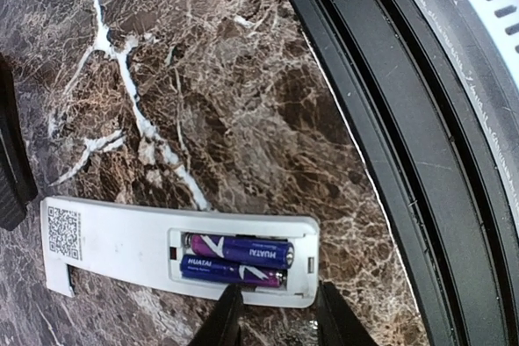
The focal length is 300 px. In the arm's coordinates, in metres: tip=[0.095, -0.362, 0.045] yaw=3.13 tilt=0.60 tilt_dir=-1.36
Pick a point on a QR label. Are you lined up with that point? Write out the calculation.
QR label: pixel (63, 220)
Where the gripper would land if it went straight down: (286, 283)
Gap right in the image ≈ -0.115 m
Gap up in the image ≈ 0.018 m
Image right, in the arm's axes = (cos(yaw), sin(yaw)) = (cos(3.13), sin(3.13)) = (-1.000, 0.012)
Image up, in the arm's axes = (-sin(yaw), cos(yaw)) = (-0.012, -1.000)
Move = gap right × image right + gap up × image up = -0.115 × (-1.000, 0.012) + 0.018 × (-0.012, -1.000) = (0.115, -0.019) m
Target = tip + move = (0.095, -0.362) + (0.115, -0.019) = (0.210, -0.381) m
Distance to move = √(0.115² + (-0.019)²) = 0.117 m
Lined up (within 0.02 m)? 0.117 ≥ 0.02, so no
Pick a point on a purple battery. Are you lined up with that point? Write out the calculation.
Purple battery: pixel (196, 267)
Where the gripper would land if it went straight down: (286, 283)
Gap right in the image ≈ -0.037 m
Gap up in the image ≈ 0.005 m
Image right, in the arm's axes = (cos(yaw), sin(yaw)) = (cos(3.13), sin(3.13)) = (-1.000, 0.012)
Image up, in the arm's axes = (-sin(yaw), cos(yaw)) = (-0.012, -1.000)
Move = gap right × image right + gap up × image up = -0.037 × (-1.000, 0.012) + 0.005 × (-0.012, -1.000) = (0.037, -0.005) m
Target = tip + move = (0.095, -0.362) + (0.037, -0.005) = (0.132, -0.367) m
Distance to move = √(0.037² + (-0.005)²) = 0.037 m
Lined up (within 0.02 m)? 0.037 ≥ 0.02, so no
